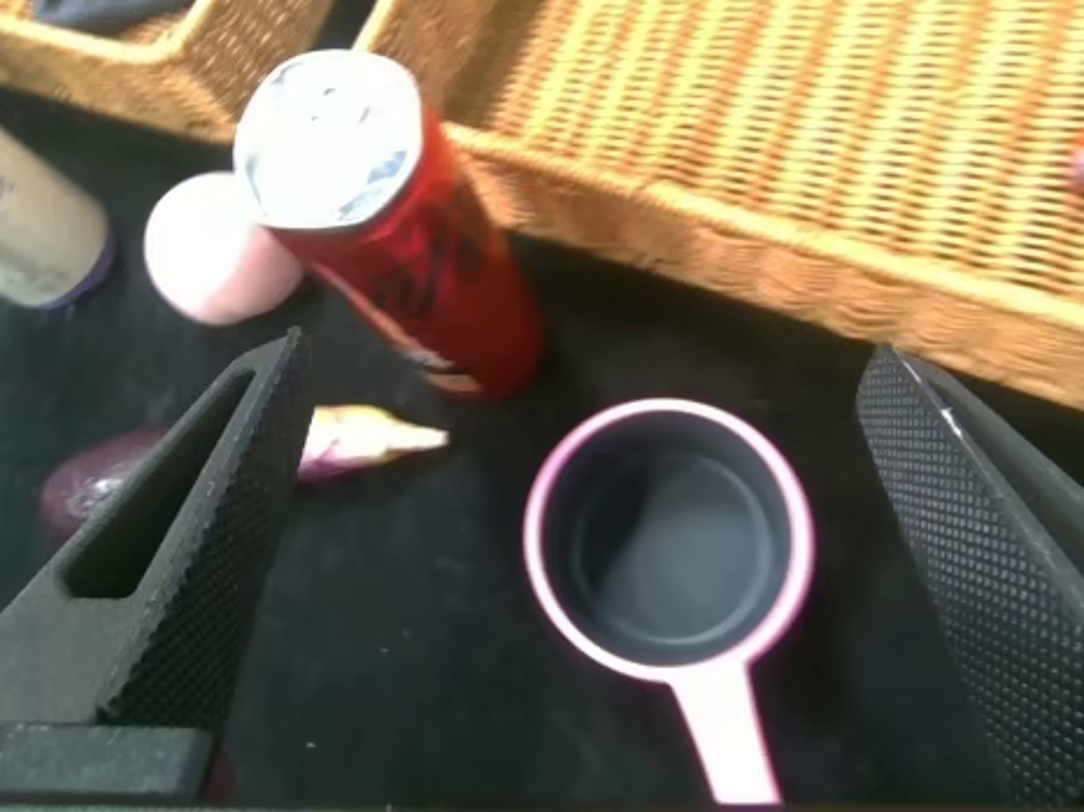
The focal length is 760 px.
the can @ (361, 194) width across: 1.9 inches
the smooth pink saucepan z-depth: 11.4 inches
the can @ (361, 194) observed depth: 7.2 inches
